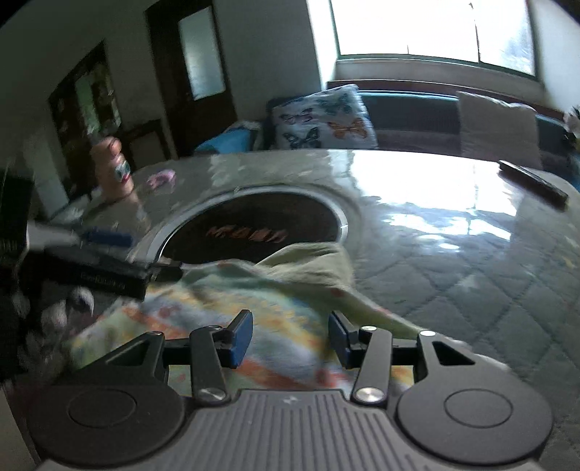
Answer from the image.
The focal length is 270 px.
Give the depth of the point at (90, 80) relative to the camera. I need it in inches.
The depth is 95.3 inches.
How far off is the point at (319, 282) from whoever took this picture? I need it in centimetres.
19.7 centimetres or so.
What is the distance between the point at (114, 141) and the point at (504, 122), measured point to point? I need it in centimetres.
They're about 194.8 centimetres apart.
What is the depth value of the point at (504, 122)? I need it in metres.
Maybe 1.136 metres.
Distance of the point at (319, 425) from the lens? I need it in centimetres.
The depth is 4.5 centimetres.
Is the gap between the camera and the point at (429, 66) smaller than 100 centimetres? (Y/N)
N.
